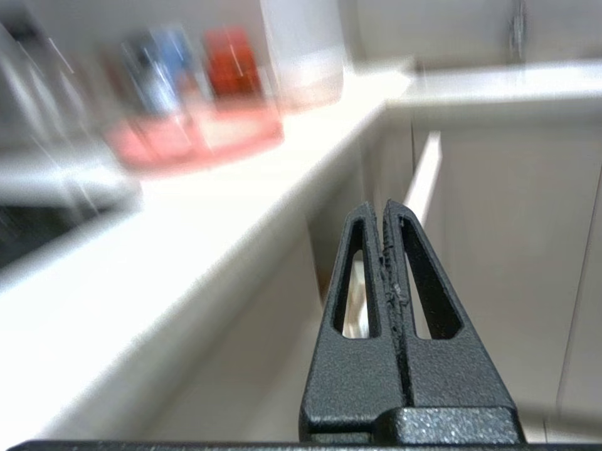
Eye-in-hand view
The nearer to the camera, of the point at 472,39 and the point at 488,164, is the point at 488,164.
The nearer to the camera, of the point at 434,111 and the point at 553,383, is the point at 434,111.
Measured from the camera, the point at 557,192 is 68.9 cm away.
